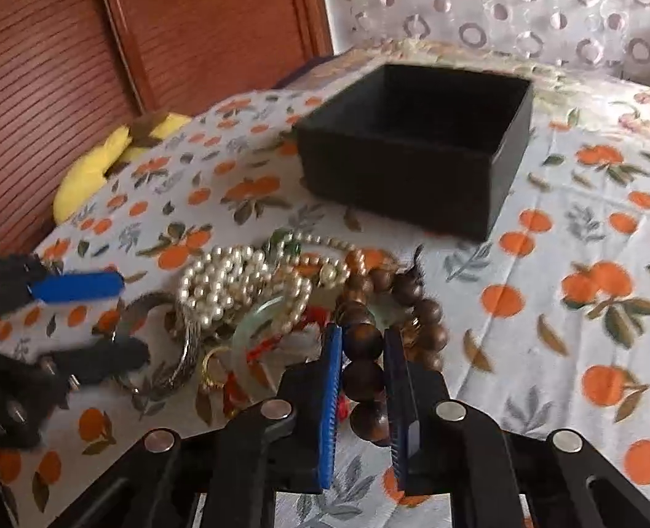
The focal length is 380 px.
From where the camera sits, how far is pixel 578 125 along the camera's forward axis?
0.74m

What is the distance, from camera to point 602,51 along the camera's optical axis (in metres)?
1.29

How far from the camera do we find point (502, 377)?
0.15 metres

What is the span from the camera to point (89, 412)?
175 mm

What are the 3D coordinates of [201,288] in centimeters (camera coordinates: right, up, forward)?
(-7.0, -1.5, 20.7)

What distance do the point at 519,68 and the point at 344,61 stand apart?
0.60m

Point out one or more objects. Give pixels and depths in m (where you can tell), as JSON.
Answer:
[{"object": "open black box", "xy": [414, 142]}, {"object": "dark wooden bead bracelet", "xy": [389, 320]}, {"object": "pale green jade bangle", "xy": [257, 320]}, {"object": "orange-print bedspread", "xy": [641, 320], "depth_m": 0.139}]

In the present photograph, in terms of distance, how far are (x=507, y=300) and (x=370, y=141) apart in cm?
10.9

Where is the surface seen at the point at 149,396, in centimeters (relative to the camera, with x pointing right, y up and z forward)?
(-9.4, -7.0, 17.7)

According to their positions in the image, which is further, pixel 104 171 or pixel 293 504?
pixel 104 171

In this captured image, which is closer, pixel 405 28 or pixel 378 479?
pixel 378 479

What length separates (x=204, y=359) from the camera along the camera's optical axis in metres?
0.18

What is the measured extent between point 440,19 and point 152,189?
2.02 metres

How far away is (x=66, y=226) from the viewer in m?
0.33

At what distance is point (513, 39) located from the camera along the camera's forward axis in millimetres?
1552

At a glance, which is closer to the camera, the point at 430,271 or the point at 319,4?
the point at 430,271

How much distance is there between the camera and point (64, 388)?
125mm

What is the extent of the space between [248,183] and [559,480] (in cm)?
28.7
